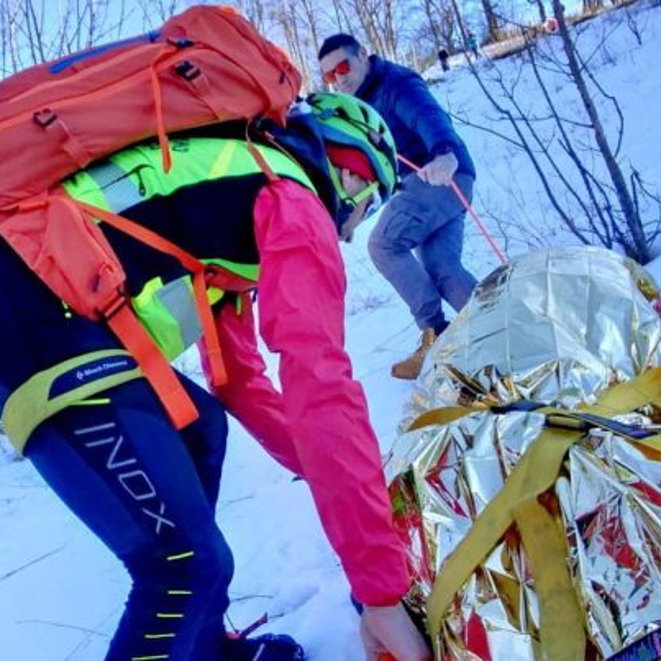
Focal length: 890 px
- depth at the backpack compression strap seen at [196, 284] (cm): 137.3
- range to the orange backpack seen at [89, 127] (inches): 51.3
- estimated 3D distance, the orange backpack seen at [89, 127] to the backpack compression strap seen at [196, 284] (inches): 11.2
